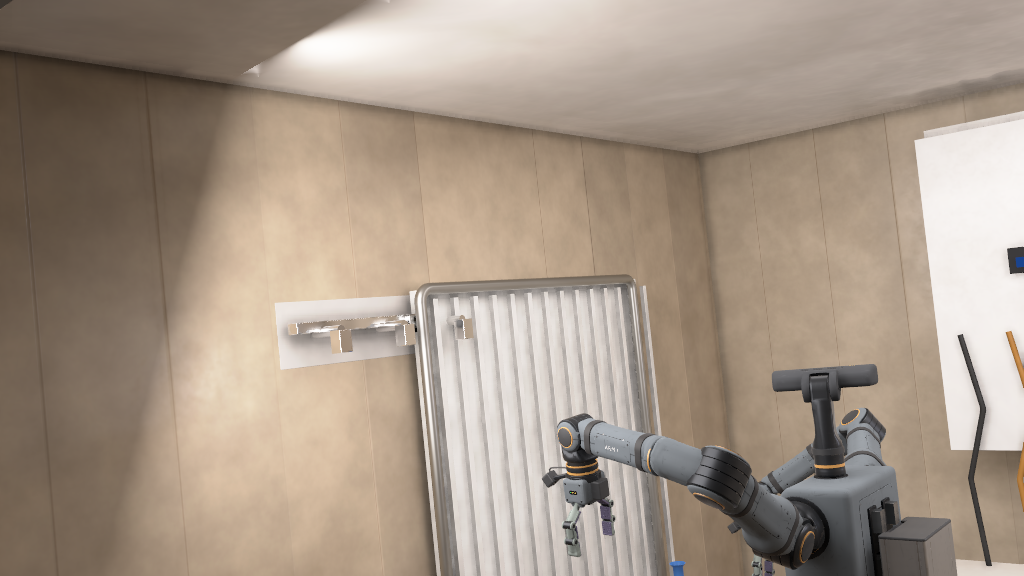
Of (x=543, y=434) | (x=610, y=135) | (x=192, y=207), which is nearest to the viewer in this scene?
(x=192, y=207)

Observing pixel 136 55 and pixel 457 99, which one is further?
pixel 457 99

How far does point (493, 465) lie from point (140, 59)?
155.4 cm

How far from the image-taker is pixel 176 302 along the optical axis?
2301 millimetres

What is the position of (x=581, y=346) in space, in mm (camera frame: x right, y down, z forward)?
(248, 209, 3381)

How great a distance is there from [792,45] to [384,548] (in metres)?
1.839

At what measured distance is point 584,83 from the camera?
285.5 cm

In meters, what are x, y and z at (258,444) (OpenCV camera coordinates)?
(-0.652, 0.403, 2.435)

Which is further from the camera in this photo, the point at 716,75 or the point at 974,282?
the point at 974,282

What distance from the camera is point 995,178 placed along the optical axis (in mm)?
3341

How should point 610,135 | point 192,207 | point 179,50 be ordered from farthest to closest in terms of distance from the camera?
point 610,135
point 192,207
point 179,50

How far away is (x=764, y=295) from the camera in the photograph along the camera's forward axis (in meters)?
4.195

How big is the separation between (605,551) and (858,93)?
1.874 m

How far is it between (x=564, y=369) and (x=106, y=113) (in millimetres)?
1727

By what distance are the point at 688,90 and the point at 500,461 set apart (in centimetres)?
134.6

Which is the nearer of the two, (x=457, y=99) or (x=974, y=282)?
(x=457, y=99)

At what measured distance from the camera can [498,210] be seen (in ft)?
10.680

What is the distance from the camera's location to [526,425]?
3106 mm

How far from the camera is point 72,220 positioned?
2.127 meters

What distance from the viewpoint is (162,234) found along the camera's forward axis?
2291mm

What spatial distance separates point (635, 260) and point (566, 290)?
60.5 cm

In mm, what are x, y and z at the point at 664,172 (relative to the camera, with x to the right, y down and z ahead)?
(666, -504, 4132)

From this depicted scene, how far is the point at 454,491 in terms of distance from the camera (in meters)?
2.823
